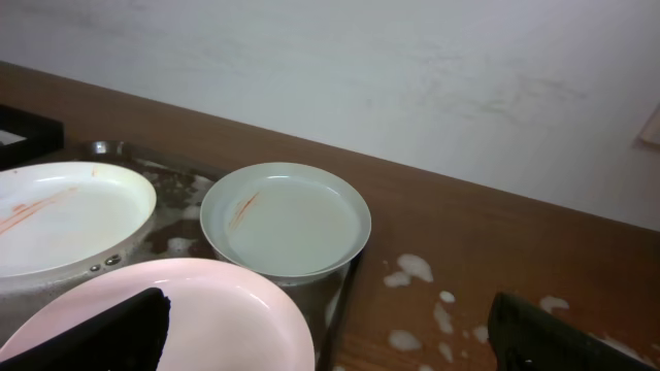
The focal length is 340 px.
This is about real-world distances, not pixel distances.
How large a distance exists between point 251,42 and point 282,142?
0.185m

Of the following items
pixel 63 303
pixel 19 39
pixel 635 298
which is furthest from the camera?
pixel 19 39

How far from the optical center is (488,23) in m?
0.493

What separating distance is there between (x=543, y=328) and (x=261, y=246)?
306mm

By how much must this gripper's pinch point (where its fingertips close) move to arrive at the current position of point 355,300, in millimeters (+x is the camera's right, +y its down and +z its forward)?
(27, 76, 224)

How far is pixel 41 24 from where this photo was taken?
675 millimetres

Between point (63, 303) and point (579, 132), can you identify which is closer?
point (63, 303)

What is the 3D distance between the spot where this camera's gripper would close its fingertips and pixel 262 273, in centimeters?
22.2

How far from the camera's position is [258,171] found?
17.24 inches

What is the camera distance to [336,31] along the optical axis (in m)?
0.550

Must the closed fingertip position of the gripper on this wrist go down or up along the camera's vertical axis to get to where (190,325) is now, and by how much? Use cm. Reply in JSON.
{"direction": "down", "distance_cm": 7.2}

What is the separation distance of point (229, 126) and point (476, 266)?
1.591 feet

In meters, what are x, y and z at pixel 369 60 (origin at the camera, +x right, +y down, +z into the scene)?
(0.071, -0.207, 0.558)

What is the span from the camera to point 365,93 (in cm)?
58.2

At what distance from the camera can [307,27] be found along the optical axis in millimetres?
559

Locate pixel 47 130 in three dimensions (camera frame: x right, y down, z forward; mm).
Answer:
(-375, -73, 445)

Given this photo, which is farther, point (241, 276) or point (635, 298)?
point (635, 298)

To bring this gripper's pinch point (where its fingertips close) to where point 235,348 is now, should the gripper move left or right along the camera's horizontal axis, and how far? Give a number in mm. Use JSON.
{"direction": "left", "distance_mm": 65}

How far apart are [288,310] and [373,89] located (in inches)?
16.74

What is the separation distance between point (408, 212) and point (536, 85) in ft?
0.936

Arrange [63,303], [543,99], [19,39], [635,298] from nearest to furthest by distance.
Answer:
[63,303] < [635,298] < [543,99] < [19,39]

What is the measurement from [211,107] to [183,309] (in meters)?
0.490

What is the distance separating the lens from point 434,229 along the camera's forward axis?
451mm

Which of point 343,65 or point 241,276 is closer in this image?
point 241,276

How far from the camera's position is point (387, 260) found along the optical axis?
14.90 inches

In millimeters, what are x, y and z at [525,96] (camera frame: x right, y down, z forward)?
(311, -138, 521)

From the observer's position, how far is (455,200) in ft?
1.746
